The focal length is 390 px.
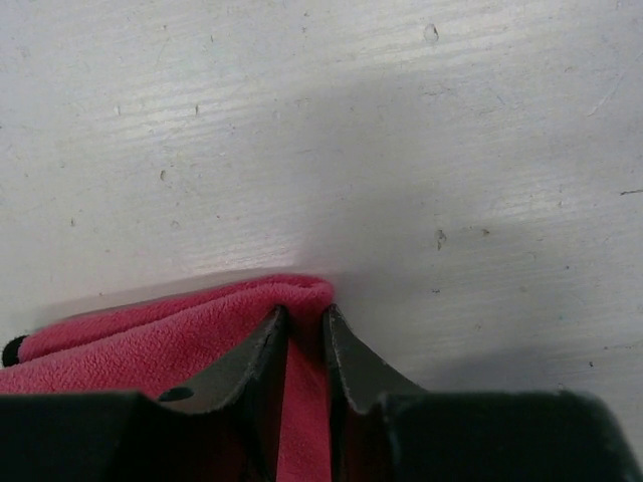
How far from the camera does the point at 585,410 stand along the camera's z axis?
3.3 centimetres

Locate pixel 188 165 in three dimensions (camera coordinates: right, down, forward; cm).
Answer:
(-4.9, -2.8, 13.8)

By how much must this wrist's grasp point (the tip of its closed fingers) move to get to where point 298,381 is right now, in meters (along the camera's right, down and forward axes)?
(-0.003, 0.029, 0.005)

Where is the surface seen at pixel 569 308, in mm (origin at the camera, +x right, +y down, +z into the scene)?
(87, 23, 140)

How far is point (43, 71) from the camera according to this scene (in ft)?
0.44

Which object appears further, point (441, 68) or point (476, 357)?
point (476, 357)

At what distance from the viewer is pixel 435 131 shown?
4.94 inches

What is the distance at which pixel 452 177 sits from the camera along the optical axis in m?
0.13

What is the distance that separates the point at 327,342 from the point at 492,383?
8.7cm

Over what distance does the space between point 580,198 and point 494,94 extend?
0.04 m

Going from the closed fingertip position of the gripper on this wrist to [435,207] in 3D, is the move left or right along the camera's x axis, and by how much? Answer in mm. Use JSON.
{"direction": "right", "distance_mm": 45}

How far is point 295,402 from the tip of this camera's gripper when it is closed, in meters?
0.04

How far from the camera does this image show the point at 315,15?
0.12 m

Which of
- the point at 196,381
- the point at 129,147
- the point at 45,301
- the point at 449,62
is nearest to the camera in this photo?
the point at 196,381

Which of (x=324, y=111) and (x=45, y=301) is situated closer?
(x=324, y=111)

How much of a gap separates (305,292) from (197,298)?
1.76 inches

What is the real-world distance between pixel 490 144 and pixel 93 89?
0.14 meters

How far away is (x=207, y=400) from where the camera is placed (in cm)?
6.6

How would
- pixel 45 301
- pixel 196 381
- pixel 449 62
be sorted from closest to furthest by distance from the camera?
pixel 196 381
pixel 449 62
pixel 45 301

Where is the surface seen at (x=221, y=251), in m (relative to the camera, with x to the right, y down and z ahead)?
(-0.040, 0.003, 0.148)

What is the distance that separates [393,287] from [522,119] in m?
0.07

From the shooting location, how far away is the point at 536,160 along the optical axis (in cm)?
12.5

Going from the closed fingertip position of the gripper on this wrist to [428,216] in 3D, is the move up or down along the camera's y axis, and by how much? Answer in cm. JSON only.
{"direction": "up", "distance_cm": 3.4}

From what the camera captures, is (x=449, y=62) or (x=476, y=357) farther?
(x=476, y=357)

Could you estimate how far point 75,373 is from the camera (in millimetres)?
150

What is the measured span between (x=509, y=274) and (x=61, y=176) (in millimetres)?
169

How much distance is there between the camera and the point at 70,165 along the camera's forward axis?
0.470 ft
